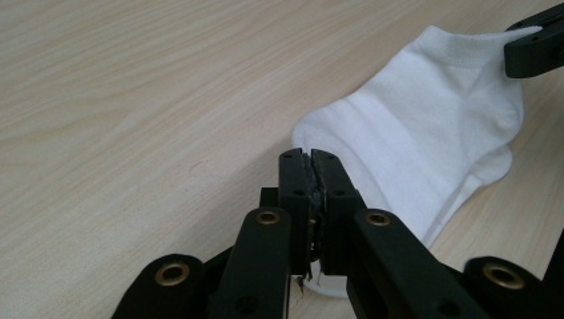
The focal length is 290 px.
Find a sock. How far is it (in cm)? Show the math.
Pixel: (418, 133)
Opposite edges: (391, 60), (501, 176)
Size in pixels = √((501 − 391)² + (176 − 60)²) = 160 px
True size ≈ 10.6 cm
Depth = focal length × true size / size in pixels = 290 × 10.6 / 160 = 19.2 cm
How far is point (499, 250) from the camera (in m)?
0.165
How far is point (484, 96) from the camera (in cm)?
17.9
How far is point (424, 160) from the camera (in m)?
0.166
